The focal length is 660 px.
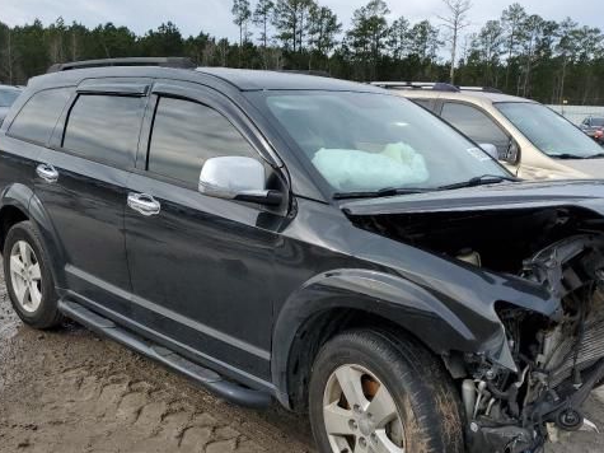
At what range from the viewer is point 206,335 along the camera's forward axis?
3327 mm

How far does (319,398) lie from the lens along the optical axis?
286 centimetres

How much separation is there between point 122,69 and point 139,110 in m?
0.53

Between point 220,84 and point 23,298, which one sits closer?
point 220,84

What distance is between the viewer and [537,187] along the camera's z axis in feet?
9.26

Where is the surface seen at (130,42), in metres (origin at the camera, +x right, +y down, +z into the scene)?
(-17.34, -18.59, 68.46)

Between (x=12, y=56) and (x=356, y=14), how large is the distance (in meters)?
34.1

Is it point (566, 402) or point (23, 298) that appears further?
point (23, 298)

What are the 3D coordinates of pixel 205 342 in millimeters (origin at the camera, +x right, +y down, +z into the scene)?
(-484, 584, 3348)

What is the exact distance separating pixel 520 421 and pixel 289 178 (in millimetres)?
1390

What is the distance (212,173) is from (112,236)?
1.26m

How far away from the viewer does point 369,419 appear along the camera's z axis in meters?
2.68

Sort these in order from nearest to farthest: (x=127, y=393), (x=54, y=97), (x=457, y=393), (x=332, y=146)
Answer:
(x=457, y=393) → (x=332, y=146) → (x=127, y=393) → (x=54, y=97)

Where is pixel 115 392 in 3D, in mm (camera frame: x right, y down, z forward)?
(-1100, 978, 3947)

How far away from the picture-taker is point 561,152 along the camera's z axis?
7.00 metres

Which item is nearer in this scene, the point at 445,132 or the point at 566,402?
the point at 566,402

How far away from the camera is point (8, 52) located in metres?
64.4

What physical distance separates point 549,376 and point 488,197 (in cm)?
81

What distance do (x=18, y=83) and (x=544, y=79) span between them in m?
54.0

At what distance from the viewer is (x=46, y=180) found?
14.3 feet

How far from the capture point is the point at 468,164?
3.66 meters

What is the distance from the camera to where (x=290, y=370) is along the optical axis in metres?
2.97

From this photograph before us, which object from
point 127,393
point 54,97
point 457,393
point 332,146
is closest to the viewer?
point 457,393
